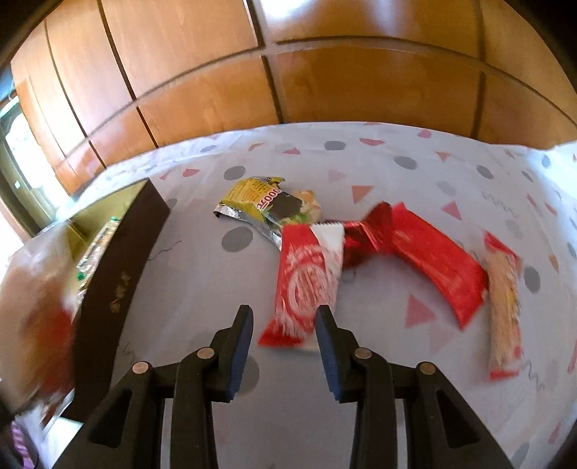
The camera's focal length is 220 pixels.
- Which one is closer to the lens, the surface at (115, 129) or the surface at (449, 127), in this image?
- The surface at (449, 127) is closest.
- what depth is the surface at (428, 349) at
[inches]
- Maybe 4.5 inches.
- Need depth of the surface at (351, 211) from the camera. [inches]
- It's about 7.9 inches away.
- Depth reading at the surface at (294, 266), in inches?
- It's roughly 5.8 inches from the lens.
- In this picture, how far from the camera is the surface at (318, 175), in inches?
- Approximately 9.6 inches.
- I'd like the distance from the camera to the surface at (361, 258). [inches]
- Roughly 6.0 inches from the viewpoint.
